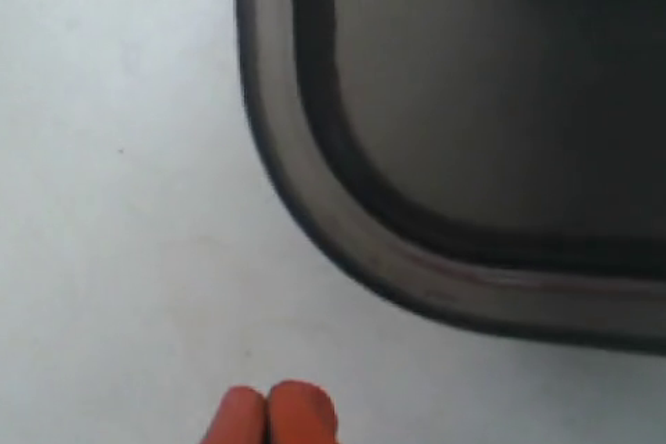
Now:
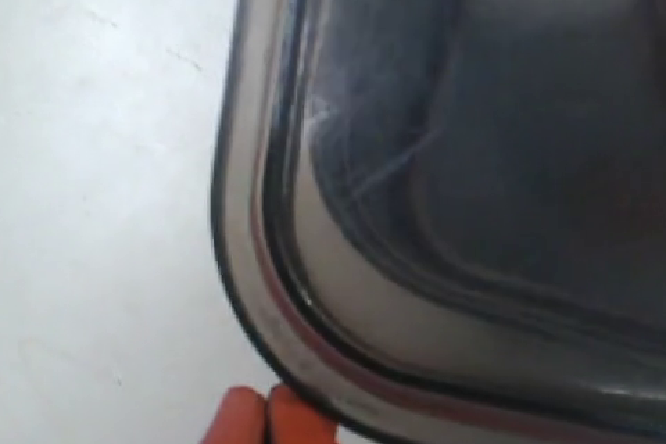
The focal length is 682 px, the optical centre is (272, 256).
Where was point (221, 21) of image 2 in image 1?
out of view
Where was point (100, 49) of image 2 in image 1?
out of view
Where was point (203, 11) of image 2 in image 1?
out of view
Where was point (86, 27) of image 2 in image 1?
out of view
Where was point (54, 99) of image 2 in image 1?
out of view
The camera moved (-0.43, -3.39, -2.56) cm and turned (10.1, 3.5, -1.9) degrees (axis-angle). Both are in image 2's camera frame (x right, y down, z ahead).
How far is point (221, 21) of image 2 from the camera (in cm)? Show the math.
Match in image 1: out of view, so can't triangulate
Estimated depth ≈ 21.5 cm
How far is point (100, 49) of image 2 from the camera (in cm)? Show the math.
Match in image 1: out of view, so can't triangulate
Estimated depth ≈ 22.7 cm
